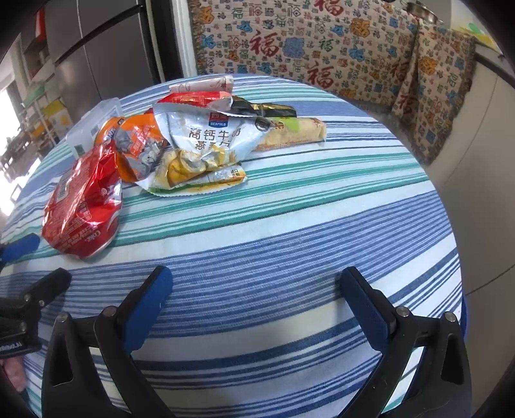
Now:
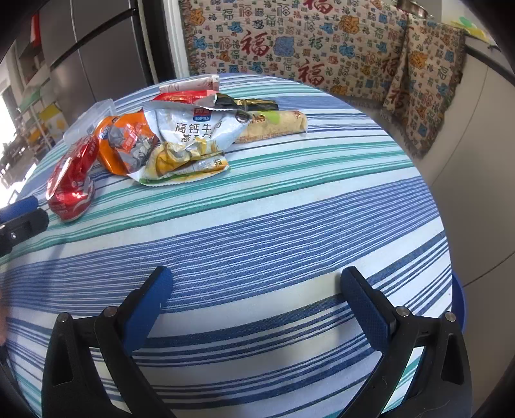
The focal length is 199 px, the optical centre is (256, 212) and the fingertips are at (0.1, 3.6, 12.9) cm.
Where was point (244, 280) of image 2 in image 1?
[266, 303]
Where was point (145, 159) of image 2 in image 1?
[155, 164]
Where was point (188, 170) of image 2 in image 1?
[202, 181]
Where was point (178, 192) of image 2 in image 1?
[191, 204]
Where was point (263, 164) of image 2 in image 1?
[282, 175]
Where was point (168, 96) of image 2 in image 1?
[178, 97]
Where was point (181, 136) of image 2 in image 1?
[195, 143]
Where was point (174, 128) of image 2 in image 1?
[188, 134]
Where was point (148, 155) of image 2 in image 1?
[157, 160]
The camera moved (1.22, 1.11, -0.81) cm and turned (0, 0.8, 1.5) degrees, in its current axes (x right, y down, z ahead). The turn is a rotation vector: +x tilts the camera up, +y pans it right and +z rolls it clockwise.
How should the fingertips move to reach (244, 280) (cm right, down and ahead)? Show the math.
Match in image 1: (266, 303)
Lens distortion: too large to triangulate
Depth by eye ≈ 10.8 cm
Right of the camera ≈ -0.7 cm
Down from the camera ≈ 3.9 cm
Offset = (right, down, depth) - fingertips = (-0.7, 3.9, 10.8) - (0.1, 3.6, 12.9) = (-0.8, 0.3, -2.1) cm
Between the fingers? yes
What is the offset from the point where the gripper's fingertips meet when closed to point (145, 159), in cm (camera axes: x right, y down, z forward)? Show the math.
Match in image 1: (155, 164)
Lens distortion: too large to triangulate
Depth by eye ≈ 14.9 cm
Right of the camera ≈ -9.6 cm
Down from the camera ≈ -4.6 cm
Offset = (right, down, depth) - fingertips = (-9.6, -4.6, 14.9) - (0.1, 3.6, 12.9) = (-9.7, -8.2, 2.0) cm
Between the fingers? no
